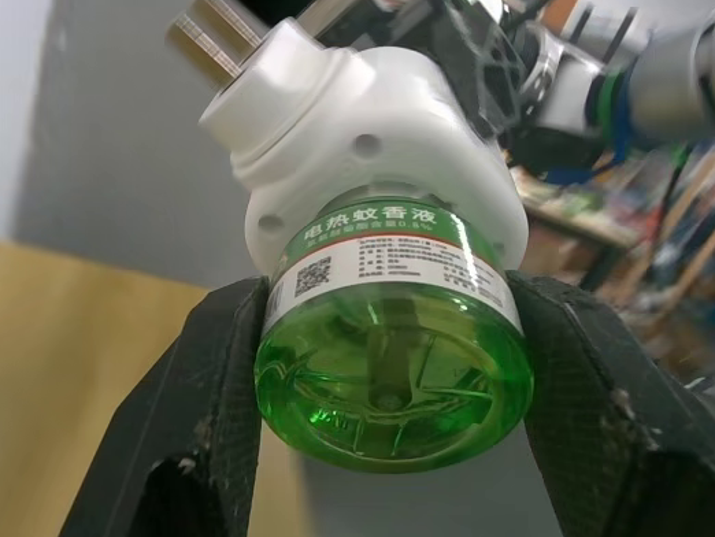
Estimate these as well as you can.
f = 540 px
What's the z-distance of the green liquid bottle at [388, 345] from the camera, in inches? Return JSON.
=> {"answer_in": 3.1}
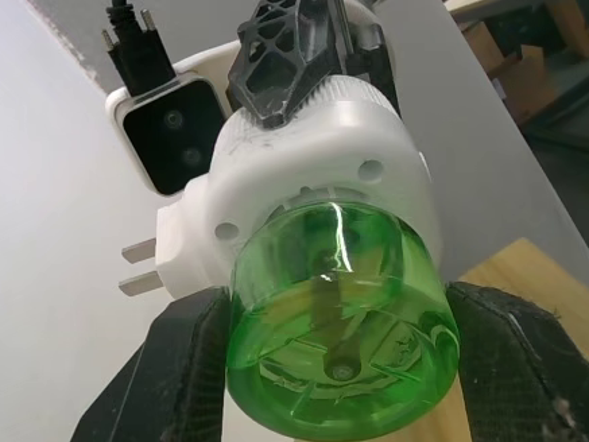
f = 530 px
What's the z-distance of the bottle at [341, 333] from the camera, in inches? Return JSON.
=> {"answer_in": 3.5}
